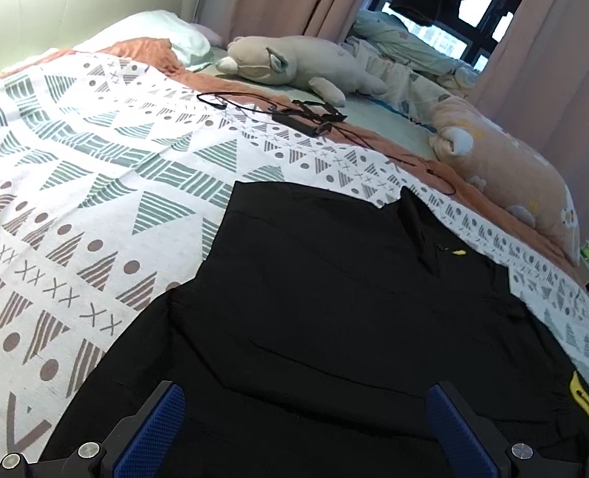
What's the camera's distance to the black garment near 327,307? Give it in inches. I'd estimate 10.8 in.
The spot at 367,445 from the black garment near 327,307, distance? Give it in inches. About 4.9 in, straight-line.
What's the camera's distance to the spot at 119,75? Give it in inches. It's roughly 22.1 in from the lens.
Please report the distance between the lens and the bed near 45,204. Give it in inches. The bed near 45,204 sits about 10.8 in away.
